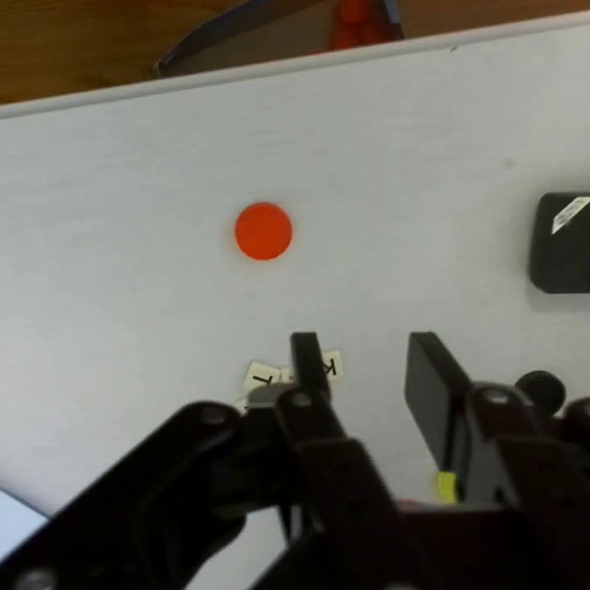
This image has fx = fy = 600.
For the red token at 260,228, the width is 3.2 centimeters.
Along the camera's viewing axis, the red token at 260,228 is 33.9 centimeters out.
